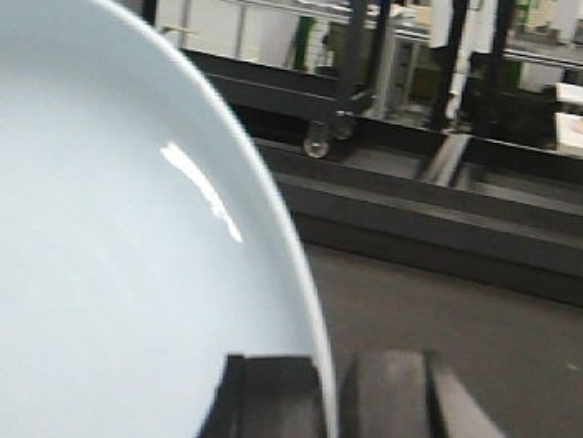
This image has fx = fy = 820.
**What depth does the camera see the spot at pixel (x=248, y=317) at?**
150 millimetres

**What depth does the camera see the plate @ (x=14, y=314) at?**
165 millimetres

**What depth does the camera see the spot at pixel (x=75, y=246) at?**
164 millimetres

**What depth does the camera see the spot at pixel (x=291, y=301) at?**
138 millimetres

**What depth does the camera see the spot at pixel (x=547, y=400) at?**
812 millimetres

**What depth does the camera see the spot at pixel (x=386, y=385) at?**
100 millimetres

